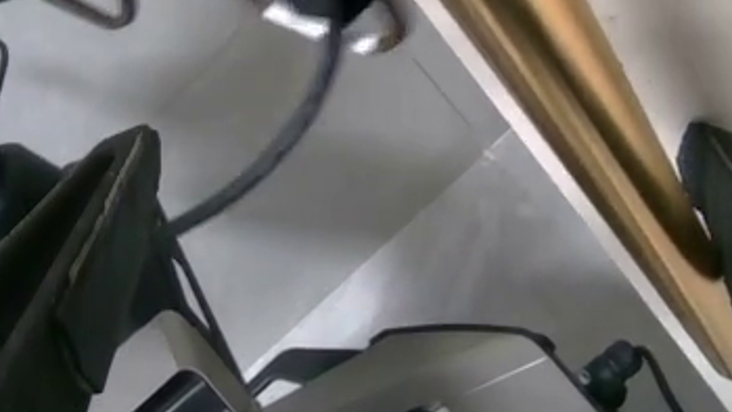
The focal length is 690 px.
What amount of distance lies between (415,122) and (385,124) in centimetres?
4.0

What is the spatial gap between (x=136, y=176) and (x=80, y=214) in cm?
1.4

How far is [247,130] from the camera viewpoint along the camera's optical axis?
79.3 cm

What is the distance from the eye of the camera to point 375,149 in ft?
2.90

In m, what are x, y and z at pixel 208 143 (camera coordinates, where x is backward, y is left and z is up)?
(-0.789, 0.181, 0.073)

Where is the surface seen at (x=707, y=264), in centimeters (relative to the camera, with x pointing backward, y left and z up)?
(-11.1, -5.6, -0.9)

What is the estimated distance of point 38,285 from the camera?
0.285 feet

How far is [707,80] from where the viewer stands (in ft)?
0.38

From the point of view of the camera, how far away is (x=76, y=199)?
0.327ft

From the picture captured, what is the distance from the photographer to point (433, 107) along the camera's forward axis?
871mm

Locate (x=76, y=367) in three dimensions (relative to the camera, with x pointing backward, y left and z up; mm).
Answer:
(-92, 38, -21)

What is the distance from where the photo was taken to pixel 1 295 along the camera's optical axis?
8.5cm

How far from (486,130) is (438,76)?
0.402ft

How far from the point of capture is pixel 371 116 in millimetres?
845

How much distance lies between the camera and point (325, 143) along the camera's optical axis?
84.4cm
